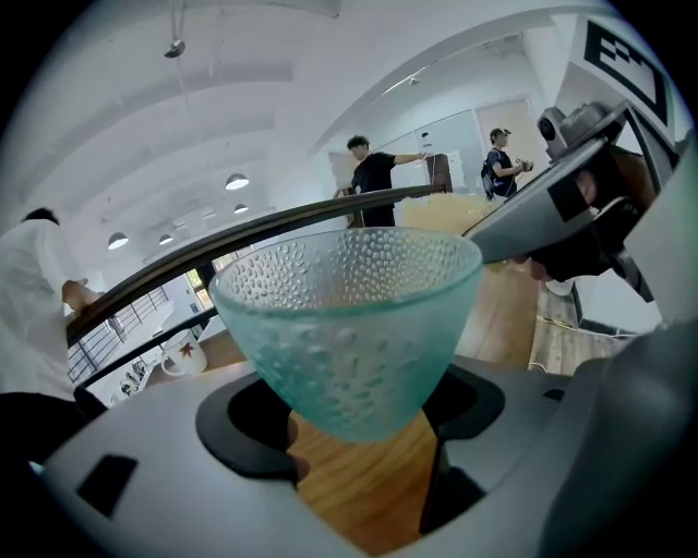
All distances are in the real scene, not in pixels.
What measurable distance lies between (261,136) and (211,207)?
255.8cm

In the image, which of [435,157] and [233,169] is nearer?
[435,157]

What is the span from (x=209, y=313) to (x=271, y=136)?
4.241 metres

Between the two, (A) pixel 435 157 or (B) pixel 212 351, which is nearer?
(B) pixel 212 351

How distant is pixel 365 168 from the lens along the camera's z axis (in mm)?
1586

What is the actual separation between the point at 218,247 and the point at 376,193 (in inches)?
28.19

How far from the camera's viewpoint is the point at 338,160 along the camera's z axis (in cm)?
306.3

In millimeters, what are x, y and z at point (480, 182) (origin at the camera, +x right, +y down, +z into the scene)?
(2380, -1721, 2316)

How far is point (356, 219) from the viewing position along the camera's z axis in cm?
233.7

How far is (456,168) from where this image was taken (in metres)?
2.501

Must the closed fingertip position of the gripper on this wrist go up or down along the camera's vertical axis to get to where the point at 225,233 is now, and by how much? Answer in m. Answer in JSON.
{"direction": "up", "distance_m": 0.188}

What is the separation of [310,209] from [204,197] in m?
4.962

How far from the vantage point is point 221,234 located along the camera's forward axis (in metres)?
0.435

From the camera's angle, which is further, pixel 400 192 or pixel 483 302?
pixel 400 192

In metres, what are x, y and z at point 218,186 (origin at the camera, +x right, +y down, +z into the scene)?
(-3.443, -2.326, 3.289)

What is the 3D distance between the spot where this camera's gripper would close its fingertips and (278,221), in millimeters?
552

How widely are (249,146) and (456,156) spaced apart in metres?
4.359

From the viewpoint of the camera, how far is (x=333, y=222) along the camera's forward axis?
229.4 cm

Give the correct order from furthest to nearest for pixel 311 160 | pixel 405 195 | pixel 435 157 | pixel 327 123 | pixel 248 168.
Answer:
pixel 248 168 → pixel 311 160 → pixel 327 123 → pixel 435 157 → pixel 405 195

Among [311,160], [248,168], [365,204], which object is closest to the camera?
[365,204]

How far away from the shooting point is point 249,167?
3.348 meters

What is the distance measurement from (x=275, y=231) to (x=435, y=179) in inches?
51.98

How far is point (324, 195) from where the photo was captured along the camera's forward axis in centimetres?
316.7

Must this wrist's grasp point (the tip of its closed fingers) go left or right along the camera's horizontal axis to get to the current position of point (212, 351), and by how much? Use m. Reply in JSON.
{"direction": "left", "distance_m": 0.380}

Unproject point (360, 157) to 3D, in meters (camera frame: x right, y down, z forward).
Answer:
(0.105, -1.304, 1.577)

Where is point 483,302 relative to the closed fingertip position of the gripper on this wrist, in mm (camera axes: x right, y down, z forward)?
(271, 3, 179)

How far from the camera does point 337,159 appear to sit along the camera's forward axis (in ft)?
9.993
